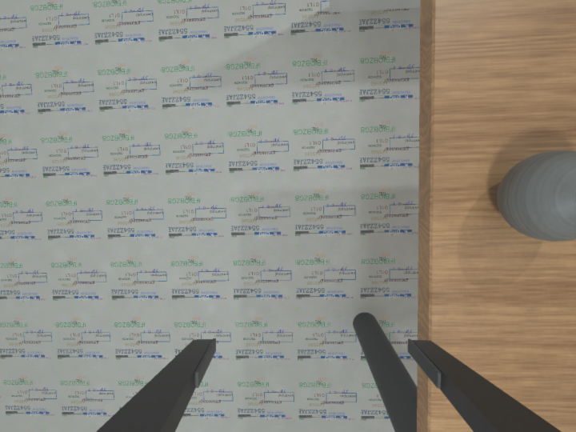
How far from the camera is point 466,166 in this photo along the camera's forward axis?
261mm

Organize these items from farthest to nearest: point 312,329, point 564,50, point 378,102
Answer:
1. point 312,329
2. point 378,102
3. point 564,50

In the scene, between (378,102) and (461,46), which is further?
(378,102)

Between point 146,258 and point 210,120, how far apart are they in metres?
0.580

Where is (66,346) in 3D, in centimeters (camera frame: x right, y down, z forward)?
(-88.6, 51.9, 114.7)

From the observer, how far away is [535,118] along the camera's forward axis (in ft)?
0.837

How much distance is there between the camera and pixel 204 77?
104.9 centimetres

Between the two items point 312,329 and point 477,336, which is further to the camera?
point 312,329

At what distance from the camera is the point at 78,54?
106.5cm

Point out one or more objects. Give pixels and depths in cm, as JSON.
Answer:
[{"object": "ball", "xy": [541, 196], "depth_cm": 20.4}]

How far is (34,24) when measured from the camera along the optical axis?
106.5 cm

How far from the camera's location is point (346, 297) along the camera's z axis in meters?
1.081

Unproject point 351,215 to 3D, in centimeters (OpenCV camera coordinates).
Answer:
(23.4, -0.1, 105.9)

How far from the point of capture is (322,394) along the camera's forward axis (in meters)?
1.112

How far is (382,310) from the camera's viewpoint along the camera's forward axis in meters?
1.079

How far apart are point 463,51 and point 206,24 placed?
1055 mm

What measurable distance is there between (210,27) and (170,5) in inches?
6.64

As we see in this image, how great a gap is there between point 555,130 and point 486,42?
9.9cm
